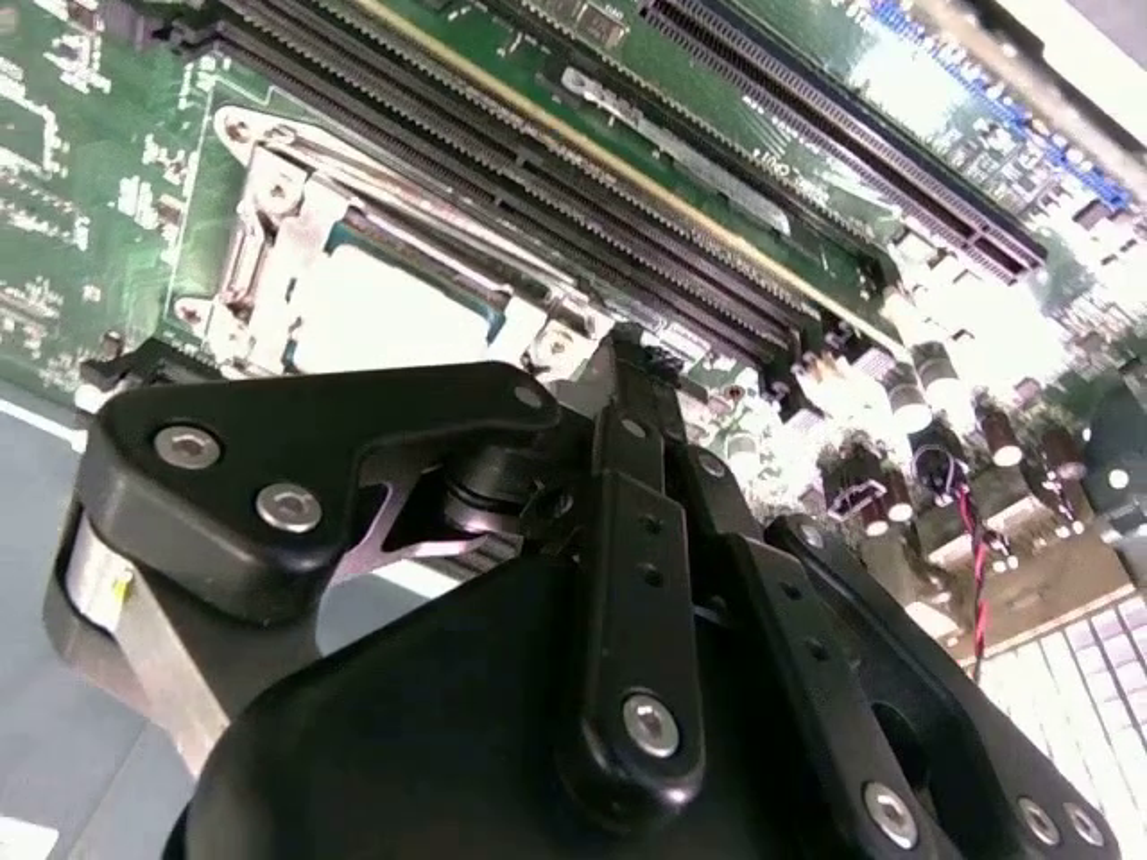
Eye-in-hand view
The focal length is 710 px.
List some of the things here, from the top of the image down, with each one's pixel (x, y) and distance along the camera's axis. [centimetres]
green motherboard: [119, 194], 16.2 cm
green RAM module: [814, 244], 13.1 cm
red and black wire: [981, 549], 16.2 cm

